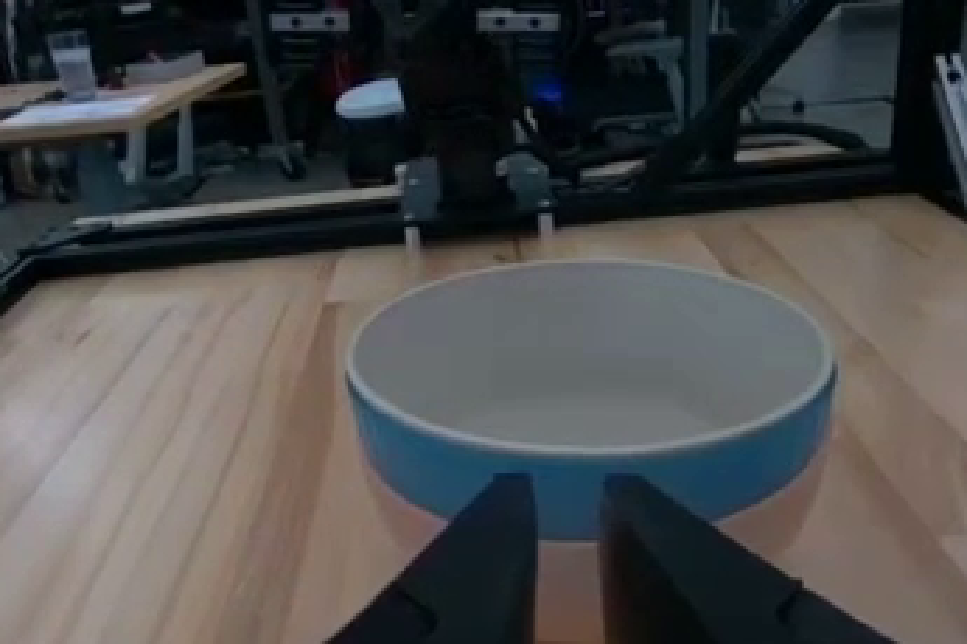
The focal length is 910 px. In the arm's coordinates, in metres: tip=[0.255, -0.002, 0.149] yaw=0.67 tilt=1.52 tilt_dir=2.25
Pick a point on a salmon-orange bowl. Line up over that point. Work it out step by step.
Salmon-orange bowl: at (570, 373)
Where the gripper would land: below the image
Error right in the image ≈ 0.011 m
Error up in the image ≈ 0.271 m
Image right, in the arm's axes = (cos(yaw), sin(yaw)) = (cos(0.67), sin(0.67)) = (0.784, 0.621)
Image up, in the arm's axes = (-sin(yaw), cos(yaw)) = (-0.621, 0.784)
Move = error right × image right + error up × image up = 0.011 × (0.784, 0.621) + 0.271 × (-0.621, 0.784) = (-0.160, 0.219) m
Goal = tip + move = (0.255, -0.002) + (-0.160, 0.219) = (0.095, 0.217) m
Length of the move = √((-0.160)² + 0.219²) = 0.271 m
Lined up to begin with (within 0.02 m)? 0.271 ≥ 0.02, so no
